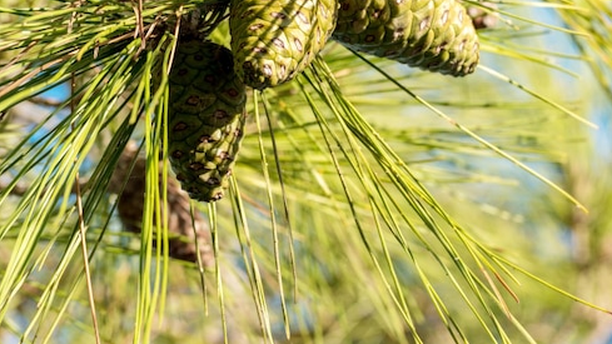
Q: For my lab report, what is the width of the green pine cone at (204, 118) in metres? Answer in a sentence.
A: The estimated width of the green pine cone at (204, 118) is 0.036m.
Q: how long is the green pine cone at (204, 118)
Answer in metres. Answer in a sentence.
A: The estimate for the length of the green pine cone at (204, 118) is 0.075m.
